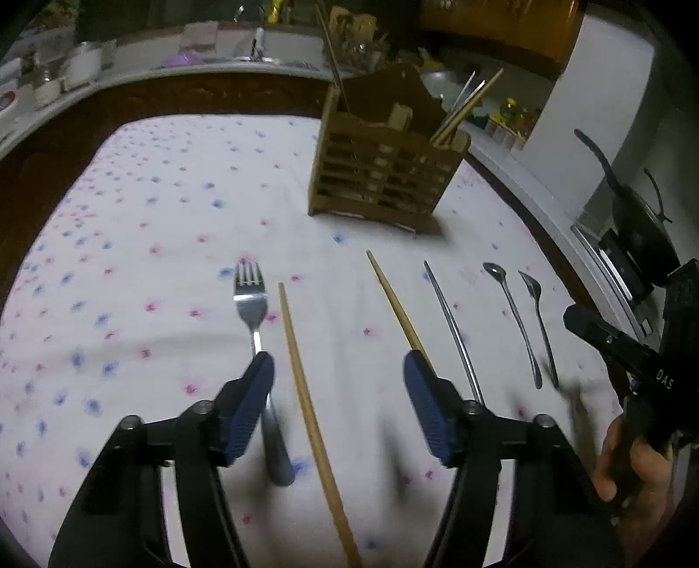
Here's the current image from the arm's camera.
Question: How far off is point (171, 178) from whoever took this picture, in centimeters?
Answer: 27.1 centimeters.

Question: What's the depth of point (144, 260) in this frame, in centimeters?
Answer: 19.2 centimeters.

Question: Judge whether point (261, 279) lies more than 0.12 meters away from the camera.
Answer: Yes.

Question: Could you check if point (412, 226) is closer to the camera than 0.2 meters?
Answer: No.

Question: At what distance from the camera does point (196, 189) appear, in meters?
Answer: 0.267 meters.

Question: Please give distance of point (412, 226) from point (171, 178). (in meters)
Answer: 0.307 meters.

